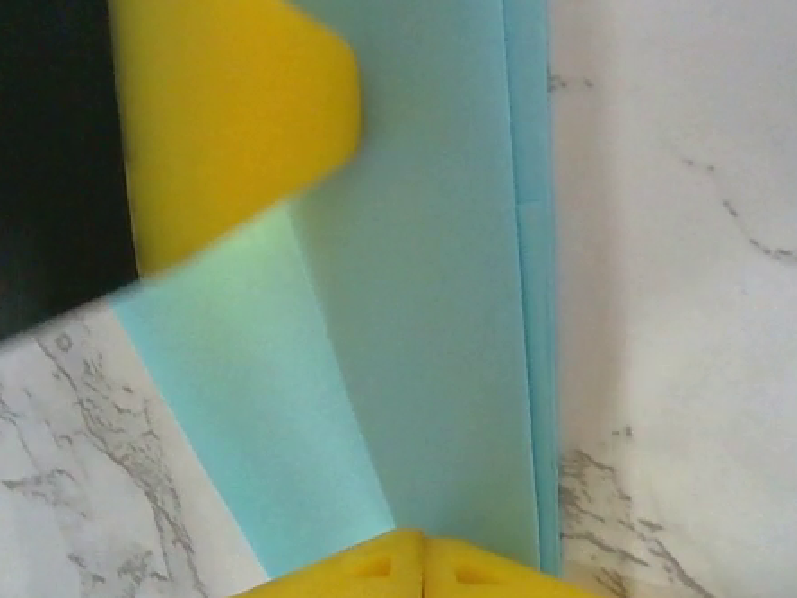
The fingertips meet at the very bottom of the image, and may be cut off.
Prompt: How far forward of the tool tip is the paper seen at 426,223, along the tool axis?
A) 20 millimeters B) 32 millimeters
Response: A

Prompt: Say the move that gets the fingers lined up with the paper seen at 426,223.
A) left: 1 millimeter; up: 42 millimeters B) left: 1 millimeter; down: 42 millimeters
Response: A

